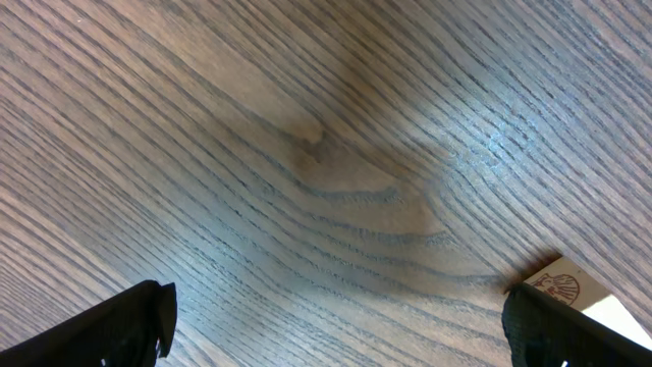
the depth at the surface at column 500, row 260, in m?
0.145 metres
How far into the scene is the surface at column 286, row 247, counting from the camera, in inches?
6.0 inches
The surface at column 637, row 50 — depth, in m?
0.121 metres
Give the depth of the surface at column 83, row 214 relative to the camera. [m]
0.158 metres
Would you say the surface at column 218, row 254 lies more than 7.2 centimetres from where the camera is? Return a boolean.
true
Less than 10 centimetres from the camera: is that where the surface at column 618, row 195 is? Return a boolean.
false
